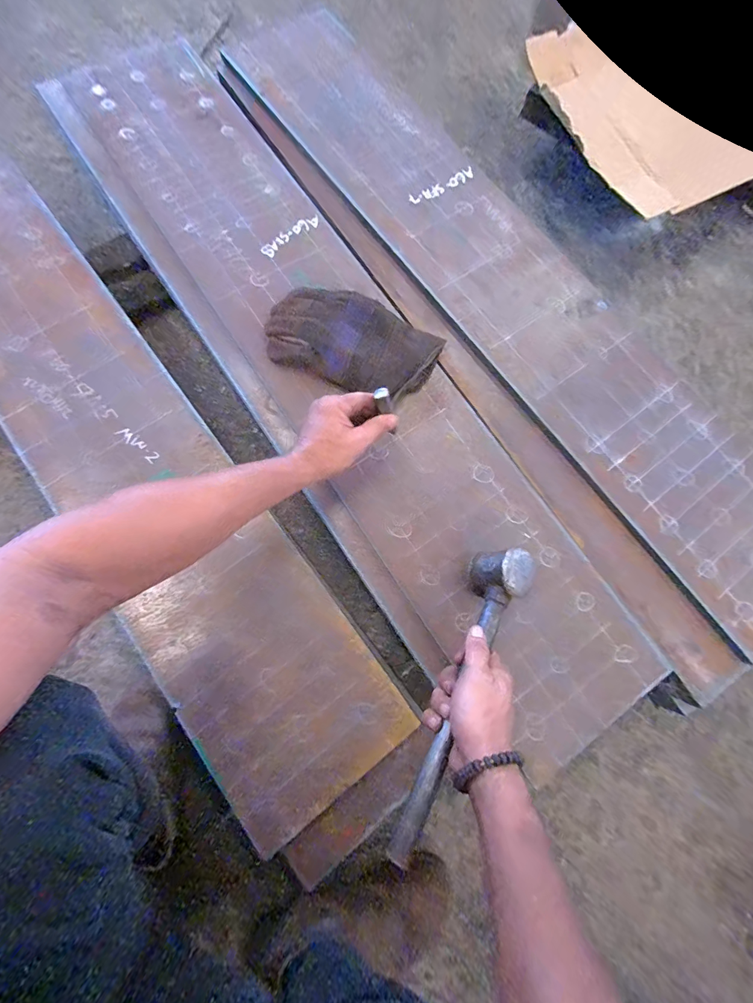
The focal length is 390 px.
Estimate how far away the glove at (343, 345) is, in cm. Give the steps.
Edge pixels: (271, 311), (432, 373)
Physical size across the line of sight ≈ 23.7 cm
Apparent size = √((432 - 271)² + (373 - 311)²) = 173 px
Distance from the camera = focal length · physical size / apparent size = 390 · 23.7 / 173 = 53.4 cm
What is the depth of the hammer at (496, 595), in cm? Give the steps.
Edge pixels: (520, 548), (386, 858)
Physical size across the line of sight ≈ 34.3 cm
Apparent size = √((520 - 386)² + (858 - 548)²) = 338 px
Distance from the camera = focal length · physical size / apparent size = 390 · 34.3 / 338 = 39.6 cm
